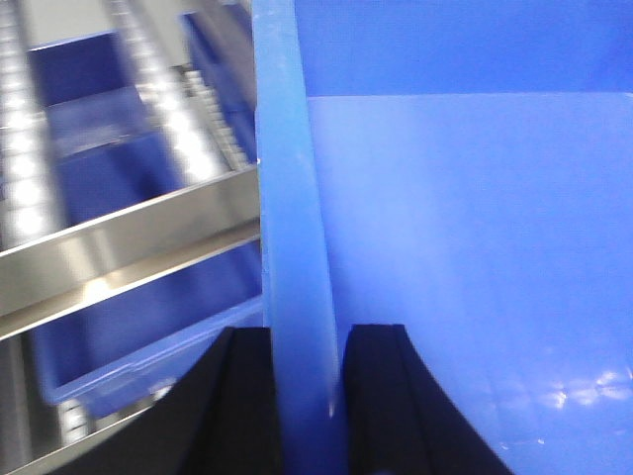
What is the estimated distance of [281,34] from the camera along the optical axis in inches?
6.26

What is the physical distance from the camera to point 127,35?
2.023 feet

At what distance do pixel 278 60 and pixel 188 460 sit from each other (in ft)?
0.37

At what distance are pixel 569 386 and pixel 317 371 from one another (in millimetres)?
240

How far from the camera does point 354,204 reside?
0.30 metres

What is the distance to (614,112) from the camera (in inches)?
14.67

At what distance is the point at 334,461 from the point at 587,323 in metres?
0.27

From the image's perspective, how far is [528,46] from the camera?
1.109 feet

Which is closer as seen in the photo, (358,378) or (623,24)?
(358,378)

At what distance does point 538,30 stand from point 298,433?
33.6cm

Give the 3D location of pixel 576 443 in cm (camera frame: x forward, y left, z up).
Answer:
(26.1, -14.5, -12.1)

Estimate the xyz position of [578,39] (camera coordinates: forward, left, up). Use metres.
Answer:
(0.347, -0.195, 0.127)

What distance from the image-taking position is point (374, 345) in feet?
0.33

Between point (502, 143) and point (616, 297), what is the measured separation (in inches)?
4.83

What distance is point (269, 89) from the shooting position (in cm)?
14.0

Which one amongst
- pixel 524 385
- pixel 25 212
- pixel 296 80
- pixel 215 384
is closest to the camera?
pixel 215 384

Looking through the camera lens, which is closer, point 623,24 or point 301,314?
point 301,314

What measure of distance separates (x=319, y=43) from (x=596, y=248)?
22.6cm

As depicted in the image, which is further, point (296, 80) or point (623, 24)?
point (623, 24)

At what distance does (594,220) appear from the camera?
33.3cm

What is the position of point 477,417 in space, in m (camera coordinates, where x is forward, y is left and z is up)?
(0.267, -0.094, -0.109)

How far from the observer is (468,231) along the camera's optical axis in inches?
12.14

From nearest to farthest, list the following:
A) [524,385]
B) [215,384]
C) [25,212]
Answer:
[215,384] → [524,385] → [25,212]
